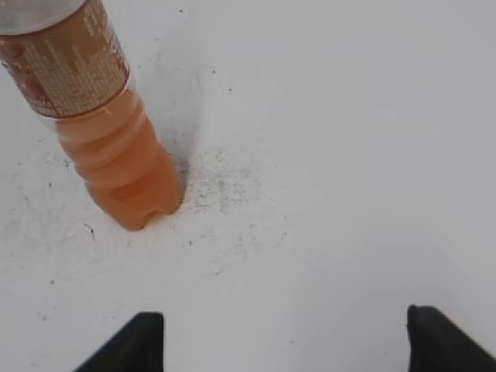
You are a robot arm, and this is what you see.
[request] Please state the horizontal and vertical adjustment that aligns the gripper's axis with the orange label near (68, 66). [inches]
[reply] left: 4.1, up: 1.4
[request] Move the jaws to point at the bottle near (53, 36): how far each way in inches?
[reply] left: 4.1, up: 2.0
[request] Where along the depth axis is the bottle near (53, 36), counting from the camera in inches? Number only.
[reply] 10.1
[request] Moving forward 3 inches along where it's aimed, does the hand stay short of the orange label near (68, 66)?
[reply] yes
